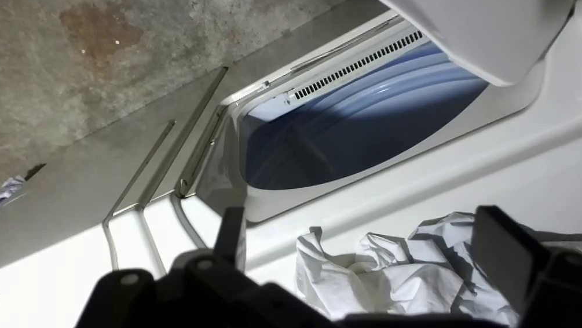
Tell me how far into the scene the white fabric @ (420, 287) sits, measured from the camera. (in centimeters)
Close to 48.6 cm.
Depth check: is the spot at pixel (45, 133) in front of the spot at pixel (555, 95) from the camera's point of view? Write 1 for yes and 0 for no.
0
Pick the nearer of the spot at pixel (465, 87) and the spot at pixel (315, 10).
The spot at pixel (465, 87).
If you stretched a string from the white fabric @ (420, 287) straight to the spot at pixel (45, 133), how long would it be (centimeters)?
It comes to 144.3 cm.
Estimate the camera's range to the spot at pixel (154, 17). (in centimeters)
127.1 cm.
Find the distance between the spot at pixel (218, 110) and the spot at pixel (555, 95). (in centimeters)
It's about 63.8 cm.
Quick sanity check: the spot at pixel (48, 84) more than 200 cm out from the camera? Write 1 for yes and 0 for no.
0
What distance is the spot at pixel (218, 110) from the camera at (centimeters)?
93.6 cm or so.
